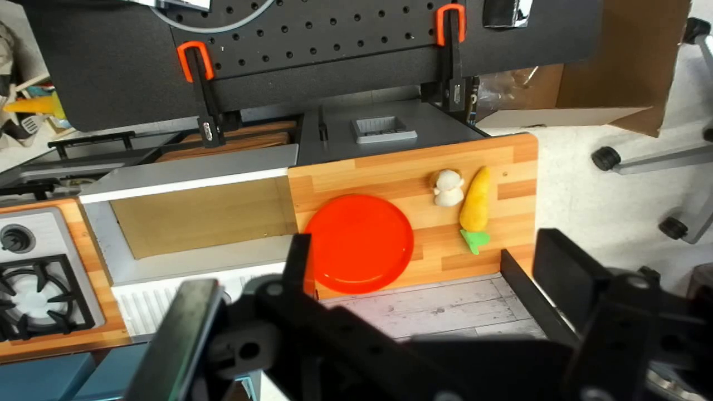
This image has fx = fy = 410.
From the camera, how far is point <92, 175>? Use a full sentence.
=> In camera coordinates, point <92, 175> has a depth of 852 mm.
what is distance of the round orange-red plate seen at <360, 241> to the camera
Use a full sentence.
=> The camera sees the round orange-red plate seen at <360, 241> at a depth of 691 mm.
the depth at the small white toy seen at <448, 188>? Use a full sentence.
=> Judging by eye, the small white toy seen at <448, 188> is 628 mm from the camera.
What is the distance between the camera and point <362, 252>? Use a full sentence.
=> The distance from the camera to point <362, 252> is 698 mm.
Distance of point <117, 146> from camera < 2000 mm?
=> Yes.
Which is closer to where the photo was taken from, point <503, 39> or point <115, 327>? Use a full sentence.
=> Looking at point <503, 39> and point <115, 327>, the camera sits closer to point <503, 39>.
